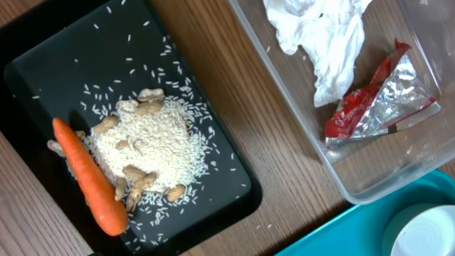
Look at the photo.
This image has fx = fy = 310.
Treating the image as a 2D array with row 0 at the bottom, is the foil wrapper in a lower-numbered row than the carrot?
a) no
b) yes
a)
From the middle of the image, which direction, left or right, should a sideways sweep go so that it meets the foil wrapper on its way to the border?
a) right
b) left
a)
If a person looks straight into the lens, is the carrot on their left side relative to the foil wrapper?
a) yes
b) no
b)
